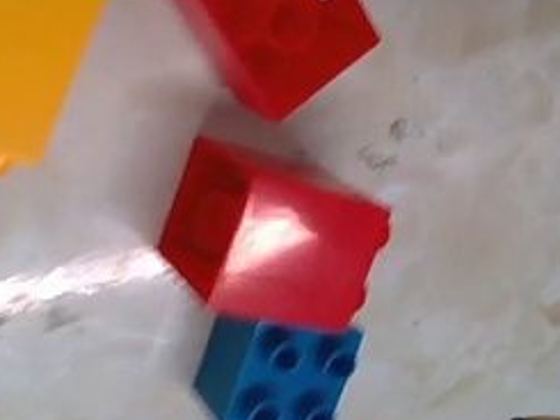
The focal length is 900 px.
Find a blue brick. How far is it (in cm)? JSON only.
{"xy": [277, 373], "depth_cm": 21.4}
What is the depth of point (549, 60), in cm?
25.3
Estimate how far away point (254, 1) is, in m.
0.19
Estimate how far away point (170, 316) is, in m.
0.23
